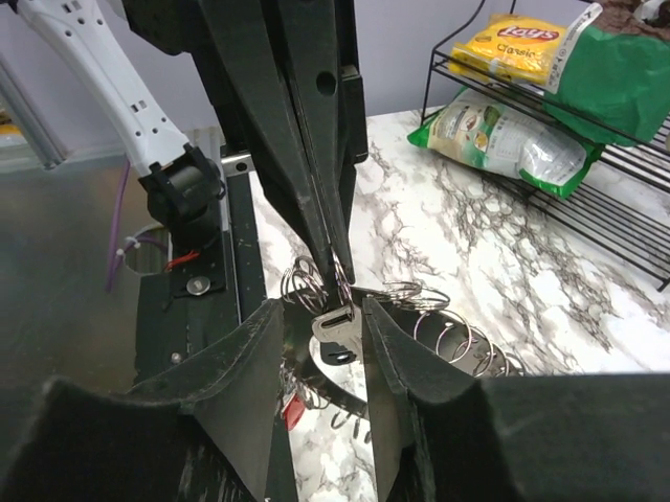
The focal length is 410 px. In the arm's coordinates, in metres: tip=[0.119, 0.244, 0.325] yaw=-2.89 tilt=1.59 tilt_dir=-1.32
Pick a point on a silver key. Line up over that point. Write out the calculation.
Silver key: pixel (338, 326)
Going straight down, the gripper lands at: (333, 493)
Offset right in the image ~ 0.006 m
Offset up in the image ~ 0.008 m
Image right, in the arm's axes = (cos(yaw), sin(yaw)) = (cos(-2.89), sin(-2.89)) = (-0.969, -0.249)
Image up, in the arm's axes = (-sin(yaw), cos(yaw)) = (0.249, -0.969)
Move = offset right * image right + offset up * image up = 0.006 * (-0.969, -0.249) + 0.008 * (0.249, -0.969) = (-0.004, -0.009) m
Target = tip + move = (0.119, 0.244) + (-0.004, -0.009) = (0.115, 0.235) m
Length of the move = sqrt((-0.004)**2 + (-0.009)**2) = 0.010 m
Lined up to begin with (within 0.02 m)? 0.010 < 0.02, so yes
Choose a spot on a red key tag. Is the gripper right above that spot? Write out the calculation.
Red key tag: pixel (294, 410)
Going straight down, the gripper lands at: (333, 493)
Offset right in the image ~ -0.042 m
Offset up in the image ~ 0.079 m
Image right, in the arm's axes = (cos(yaw), sin(yaw)) = (cos(-2.89), sin(-2.89)) = (-0.969, -0.249)
Image up, in the arm's axes = (-sin(yaw), cos(yaw)) = (0.249, -0.969)
Move = offset right * image right + offset up * image up = -0.042 * (-0.969, -0.249) + 0.079 * (0.249, -0.969) = (0.060, -0.066) m
Target = tip + move = (0.119, 0.244) + (0.060, -0.066) = (0.179, 0.178) m
Length of the move = sqrt(0.060**2 + (-0.066)**2) = 0.089 m
Lined up (within 0.02 m)? 0.089 >= 0.02, so no
